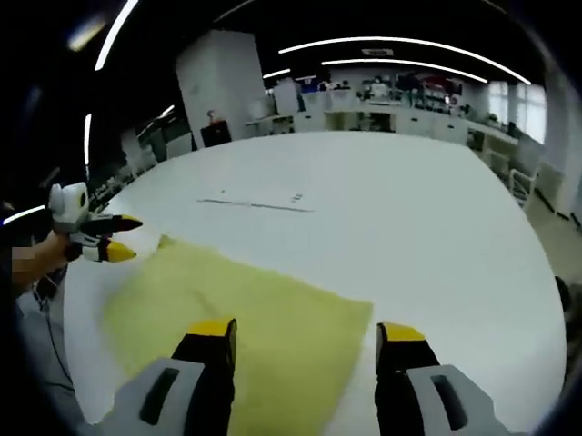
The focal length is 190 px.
the spot at (326, 126) z distance from camera: 76.8 inches
distance from camera to the spot at (396, 179): 13.2 inches
line length the spot at (396, 179) to the spot at (159, 339): 18.0 inches
